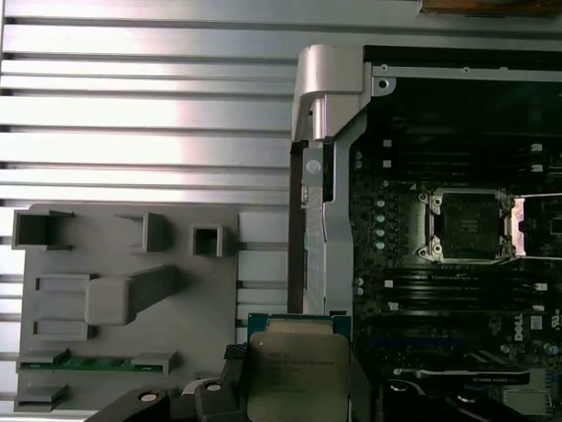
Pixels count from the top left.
- the spot at (206, 167) distance from lens: 38.4 centimeters
- further back: the spot at (443, 398) or the spot at (349, 29): the spot at (349, 29)
- distance from camera to the spot at (485, 143): 36.7 centimeters
- the spot at (392, 311) camera range: 35.3 centimeters
- the spot at (134, 65) or the spot at (297, 135) in front: the spot at (297, 135)
